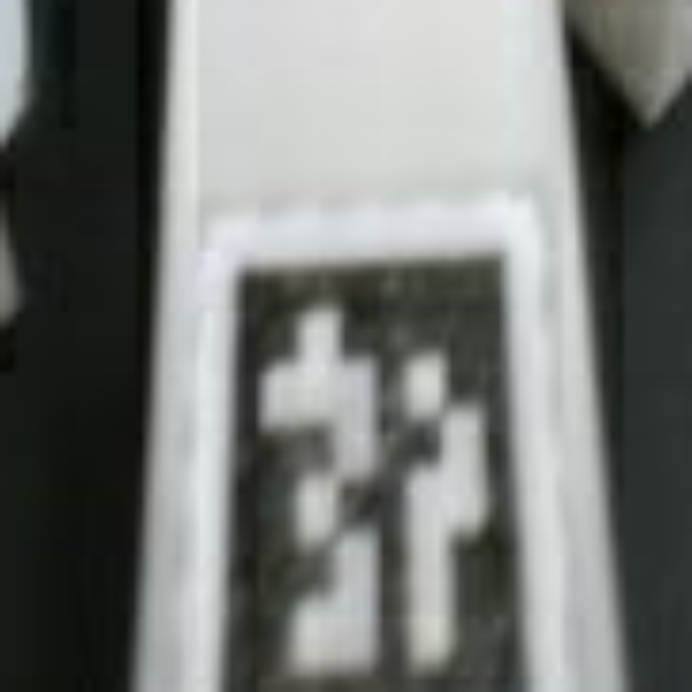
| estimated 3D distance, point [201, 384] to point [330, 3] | 2.1 centimetres. |
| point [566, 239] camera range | 8.5 centimetres. |
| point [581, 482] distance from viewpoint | 7.8 centimetres. |
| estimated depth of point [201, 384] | 8.2 centimetres. |
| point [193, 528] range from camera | 7.9 centimetres. |
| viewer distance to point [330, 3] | 9.3 centimetres. |
